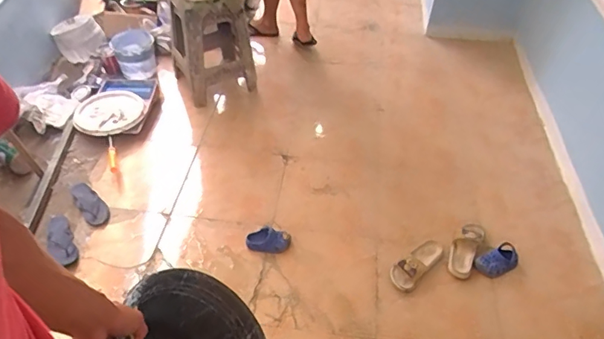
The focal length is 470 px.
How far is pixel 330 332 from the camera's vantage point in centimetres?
151.6

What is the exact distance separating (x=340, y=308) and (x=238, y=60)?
149.5 cm

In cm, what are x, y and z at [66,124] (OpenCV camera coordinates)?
(-109.8, -21.0, 219.8)

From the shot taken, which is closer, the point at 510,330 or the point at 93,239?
the point at 510,330

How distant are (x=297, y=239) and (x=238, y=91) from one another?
3.604ft

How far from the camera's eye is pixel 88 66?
2583mm

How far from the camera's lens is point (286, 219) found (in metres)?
1.871

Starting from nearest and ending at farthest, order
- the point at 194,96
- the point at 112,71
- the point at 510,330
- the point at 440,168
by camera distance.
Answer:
the point at 510,330
the point at 440,168
the point at 194,96
the point at 112,71

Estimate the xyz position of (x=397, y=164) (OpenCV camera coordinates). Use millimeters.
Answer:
(415, -20, 2054)

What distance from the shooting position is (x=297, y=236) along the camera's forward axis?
1.803 meters

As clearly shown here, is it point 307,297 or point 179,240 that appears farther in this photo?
point 179,240

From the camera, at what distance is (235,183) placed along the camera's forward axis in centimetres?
200.5

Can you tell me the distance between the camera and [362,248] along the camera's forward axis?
5.795ft

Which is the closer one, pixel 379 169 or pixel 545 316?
pixel 545 316

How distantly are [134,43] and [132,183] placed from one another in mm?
807

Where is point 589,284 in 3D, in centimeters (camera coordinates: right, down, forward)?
(97.5, 39.1, 159.9)

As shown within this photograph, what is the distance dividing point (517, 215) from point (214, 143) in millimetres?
1340

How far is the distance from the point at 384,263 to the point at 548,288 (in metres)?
0.551

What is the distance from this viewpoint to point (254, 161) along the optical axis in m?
2.072

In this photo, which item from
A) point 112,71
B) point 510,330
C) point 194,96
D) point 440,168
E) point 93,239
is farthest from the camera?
point 112,71

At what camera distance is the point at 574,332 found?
1.481 metres

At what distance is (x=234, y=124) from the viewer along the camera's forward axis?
7.421ft

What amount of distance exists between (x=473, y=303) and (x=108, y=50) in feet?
7.293
